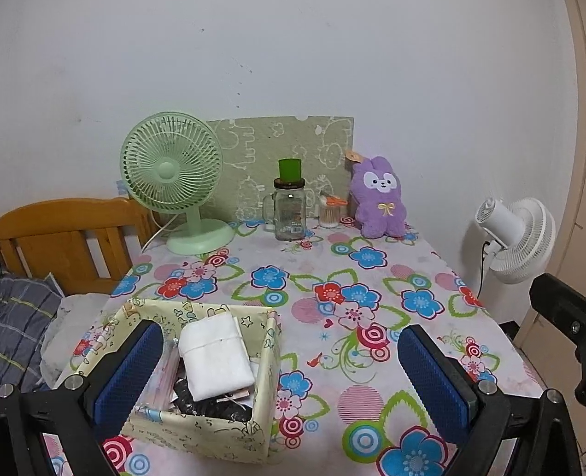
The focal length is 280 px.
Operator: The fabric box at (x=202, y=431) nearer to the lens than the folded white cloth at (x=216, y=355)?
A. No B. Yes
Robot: B.
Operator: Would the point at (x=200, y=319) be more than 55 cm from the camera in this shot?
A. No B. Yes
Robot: A.
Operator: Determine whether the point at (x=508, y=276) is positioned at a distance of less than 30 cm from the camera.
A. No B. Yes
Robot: A.
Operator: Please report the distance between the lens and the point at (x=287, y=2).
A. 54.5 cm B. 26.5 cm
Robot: A.
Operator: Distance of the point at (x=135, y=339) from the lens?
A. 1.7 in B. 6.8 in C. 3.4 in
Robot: C.
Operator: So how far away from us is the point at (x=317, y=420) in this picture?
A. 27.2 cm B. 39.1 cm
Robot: A.
